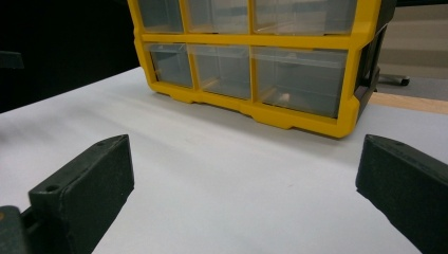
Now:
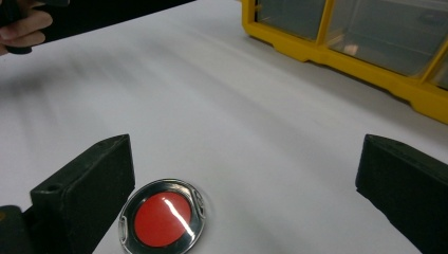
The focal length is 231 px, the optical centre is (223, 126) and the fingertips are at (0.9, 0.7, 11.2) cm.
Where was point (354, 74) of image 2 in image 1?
[220, 105]
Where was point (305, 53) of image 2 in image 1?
[189, 97]
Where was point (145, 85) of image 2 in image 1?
[62, 140]
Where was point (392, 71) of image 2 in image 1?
[237, 98]
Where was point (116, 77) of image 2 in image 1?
[37, 138]
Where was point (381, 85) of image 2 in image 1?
[235, 108]
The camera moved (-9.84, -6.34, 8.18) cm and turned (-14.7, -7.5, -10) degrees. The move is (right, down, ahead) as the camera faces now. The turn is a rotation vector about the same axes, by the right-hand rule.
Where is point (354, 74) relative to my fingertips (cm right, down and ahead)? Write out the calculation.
In image 1: (220, 105)
Lens distortion: small
Without the rotation = (220, 105) rotated by (14.7, 7.5, 10) degrees = (260, 45)
Disparity in x = 260 - 354 = -94 px
Pixels from centre = 260 - 223 = 37 px
Depth = (focal length * move right - pixels from centre * move ahead) / disparity = (231 * (-9.84) - 37 * 8.18) / (-94) = (-2273.04 - 302.66) / (-94) = -2575.7 / (-94) = 27.4 cm
Right of the camera = (x - centre x) * depth / focal length = (354 - 223) * 27.4 / 231 = 15.5 cm
Down from the camera = (y - centre y) * depth / focal length = (74 - 126) * 27.4 / 231 = -6.2 cm
From the fingertips = (right, down, depth) - fingertips = (15.5, -6.2, 27.4) - (0.9, 0.7, 11.2) = (14.6, -6.9, 16.2) cm
Would the fingertips close on that exact spot? no
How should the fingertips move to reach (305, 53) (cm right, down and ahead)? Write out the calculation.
In image 1: (189, 97)
Lens distortion: small
Without the rotation = (189, 97) rotated by (14.7, 7.5, 10) degrees = (229, 31)
Disparity in x = 229 - 305 = -76 px
Pixels from centre = 229 - 223 = 6 px
Depth = (focal length * move right - pixels from centre * move ahead) / disparity = (231 * (-9.84) - 6 * 8.18) / (-76) = (-2273.04 - 49.08) / (-76) = -2322.12 / (-76) = 30.6 cm
Right of the camera: about 11.0 cm
Down from the camera: about -9.7 cm
From the fingertips = (right, down, depth) - fingertips = (11.0, -9.7, 30.6) - (0.9, 0.7, 11.2) = (10.1, -10.4, 19.4) cm
Would the fingertips close on that exact spot? no
